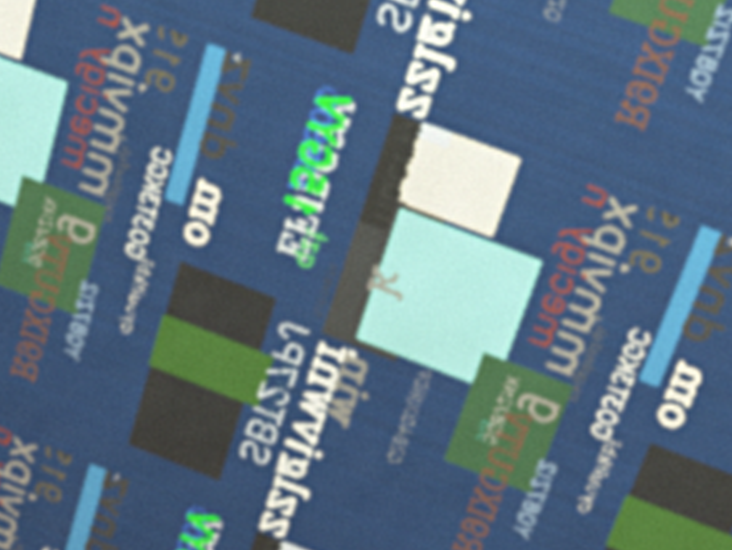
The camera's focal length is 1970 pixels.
> How far off is the surface at (714, 387) from whoever took this picture?
Approximately 0.477 m
> What's the z-distance of the surface at (558, 540) from the camera?
Approximately 0.504 m
> What is the depth value of the surface at (376, 400)?
Approximately 0.500 m
> More than 1 m between the camera and the surface at (347, 535)?
No
> I'd like the distance from the camera to the surface at (366, 323).
Approximately 0.492 m
> what's the real distance the surface at (714, 387) to the surface at (558, 540)
Approximately 0.059 m
> For this image, determine the depth of the surface at (125, 91).
Approximately 0.482 m
> the depth at the surface at (70, 387)?
Approximately 0.520 m
